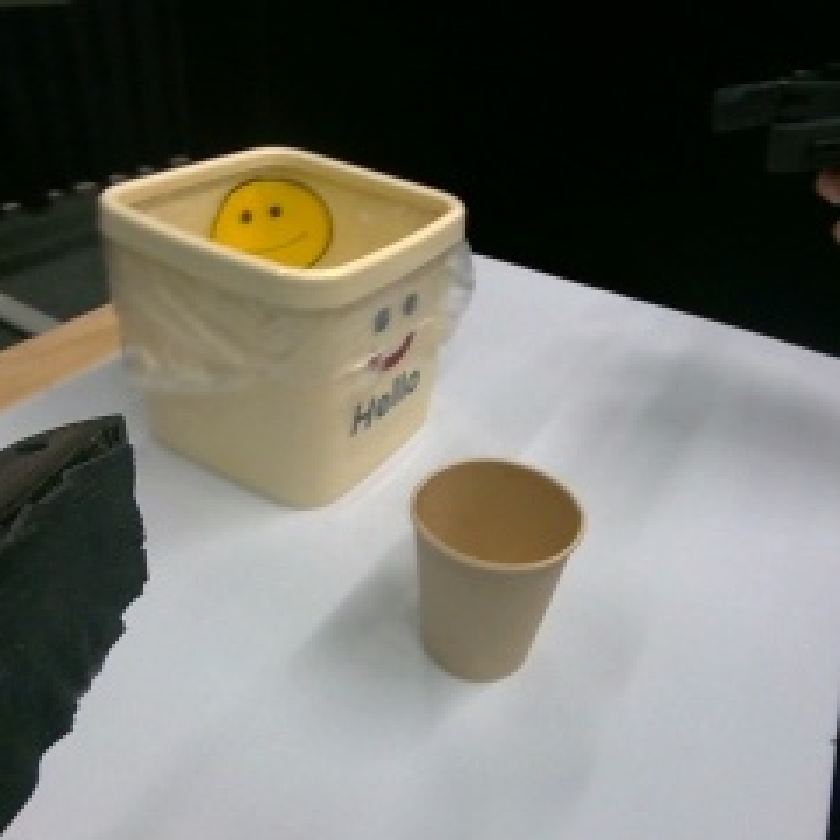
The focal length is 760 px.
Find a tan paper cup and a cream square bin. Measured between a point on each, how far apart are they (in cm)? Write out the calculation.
Tan paper cup: at (495, 516), depth ≈ 36.8 cm
Cream square bin: at (281, 355), depth ≈ 37.4 cm
Offset in the image plane ≈ 13.1 cm
Depth offset = 37.4 - 36.8 = 0.6 cm
Total distance = √(offset in the image plane² + depth offset²) = √(13.1² + 0.6²) = 13.1 cm
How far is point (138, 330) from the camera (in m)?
0.414
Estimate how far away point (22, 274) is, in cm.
207.5
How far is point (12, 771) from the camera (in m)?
0.068
